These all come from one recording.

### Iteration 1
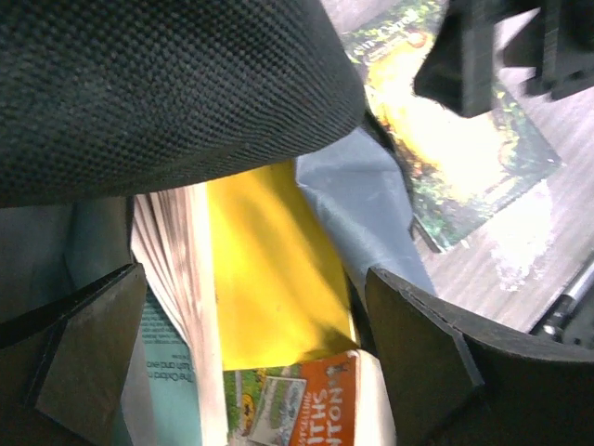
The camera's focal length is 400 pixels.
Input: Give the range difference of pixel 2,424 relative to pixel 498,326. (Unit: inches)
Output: About -1.0 inches
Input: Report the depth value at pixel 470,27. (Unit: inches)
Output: About 8.7 inches

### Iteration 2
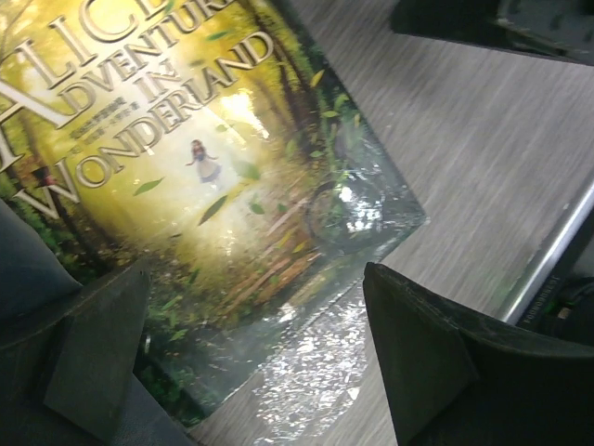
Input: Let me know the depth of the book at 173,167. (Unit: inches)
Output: About 6.1 inches
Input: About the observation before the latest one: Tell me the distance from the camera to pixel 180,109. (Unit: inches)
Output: About 3.2 inches
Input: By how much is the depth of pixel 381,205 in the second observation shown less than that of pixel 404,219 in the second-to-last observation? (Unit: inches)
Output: 1.8 inches
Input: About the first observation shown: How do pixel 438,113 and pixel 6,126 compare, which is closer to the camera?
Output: Pixel 6,126
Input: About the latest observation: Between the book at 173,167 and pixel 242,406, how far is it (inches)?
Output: About 4.8 inches
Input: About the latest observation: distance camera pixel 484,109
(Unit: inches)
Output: About 8.8 inches
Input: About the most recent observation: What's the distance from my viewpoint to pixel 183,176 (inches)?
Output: About 6.1 inches
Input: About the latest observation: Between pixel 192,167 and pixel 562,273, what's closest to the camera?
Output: Pixel 192,167
